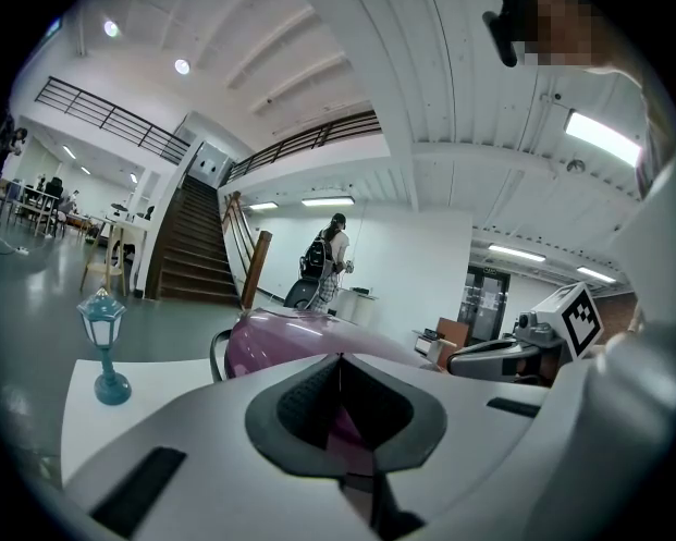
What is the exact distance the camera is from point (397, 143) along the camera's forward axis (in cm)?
141.3

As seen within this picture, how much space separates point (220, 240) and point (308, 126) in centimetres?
528.4

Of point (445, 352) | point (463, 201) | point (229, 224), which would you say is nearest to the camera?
point (445, 352)

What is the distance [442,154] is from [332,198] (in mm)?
1865

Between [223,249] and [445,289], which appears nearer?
[445,289]

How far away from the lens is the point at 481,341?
12.127 feet

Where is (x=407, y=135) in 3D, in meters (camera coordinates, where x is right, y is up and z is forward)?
(0.700, 1.360, 1.314)

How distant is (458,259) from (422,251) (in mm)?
587

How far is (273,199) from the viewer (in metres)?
4.259

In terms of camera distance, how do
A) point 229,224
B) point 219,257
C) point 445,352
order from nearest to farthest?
point 445,352 < point 219,257 < point 229,224

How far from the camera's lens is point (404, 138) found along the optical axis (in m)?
1.336

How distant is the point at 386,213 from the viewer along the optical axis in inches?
116.32

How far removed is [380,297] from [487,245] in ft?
9.079

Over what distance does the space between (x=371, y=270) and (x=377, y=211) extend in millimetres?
1169

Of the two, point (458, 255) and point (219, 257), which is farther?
point (219, 257)

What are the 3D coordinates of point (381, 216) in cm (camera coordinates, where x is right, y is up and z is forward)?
(82.8, 103.8, 299.5)

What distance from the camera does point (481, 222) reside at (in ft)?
8.091

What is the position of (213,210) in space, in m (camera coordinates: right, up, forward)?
(-3.261, 1.590, 3.593)

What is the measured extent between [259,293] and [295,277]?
1.229 meters

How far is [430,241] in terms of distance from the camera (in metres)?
2.506

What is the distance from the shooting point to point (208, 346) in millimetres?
1143

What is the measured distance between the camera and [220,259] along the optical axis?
2725 millimetres

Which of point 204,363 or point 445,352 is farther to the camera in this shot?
point 445,352
